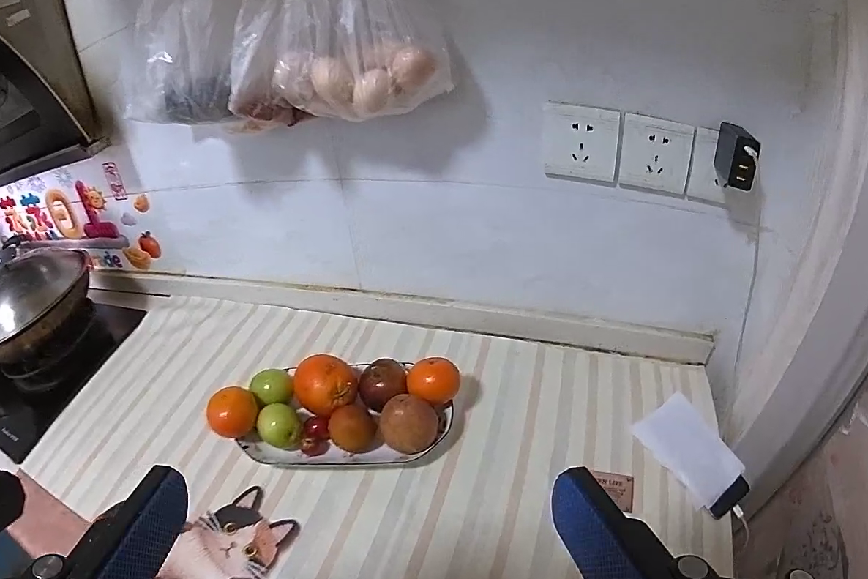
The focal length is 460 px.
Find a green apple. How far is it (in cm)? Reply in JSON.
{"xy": [279, 427], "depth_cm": 52.1}
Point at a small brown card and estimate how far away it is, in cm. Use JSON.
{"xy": [620, 487], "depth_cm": 44.4}
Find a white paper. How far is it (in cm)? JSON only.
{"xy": [673, 434], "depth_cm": 46.2}
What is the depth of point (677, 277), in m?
0.496
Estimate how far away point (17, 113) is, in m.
0.562
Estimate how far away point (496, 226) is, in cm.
55.9
